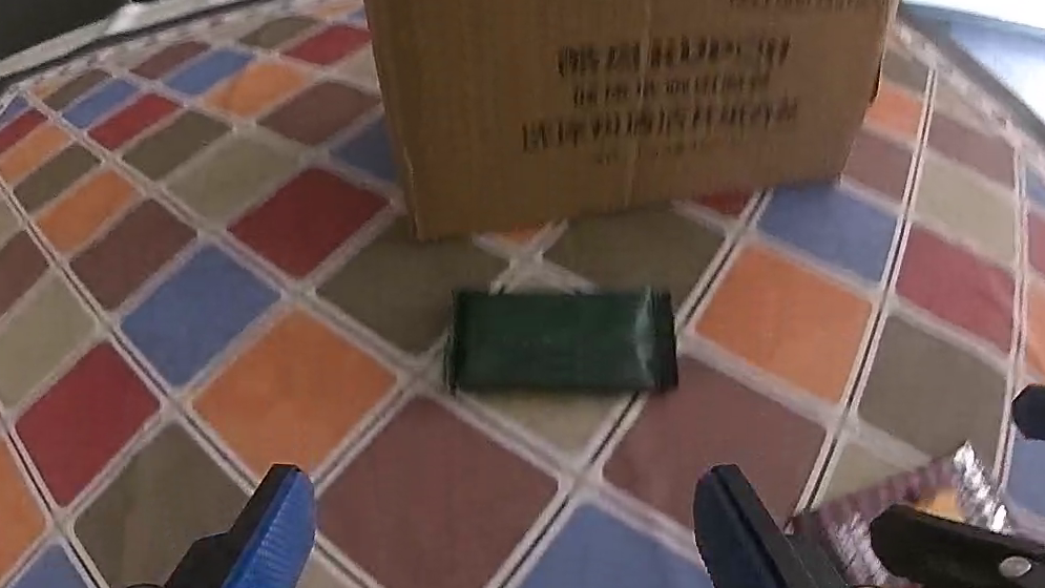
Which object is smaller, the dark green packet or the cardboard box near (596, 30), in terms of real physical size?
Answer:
the dark green packet
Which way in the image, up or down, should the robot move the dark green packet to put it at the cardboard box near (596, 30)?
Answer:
up
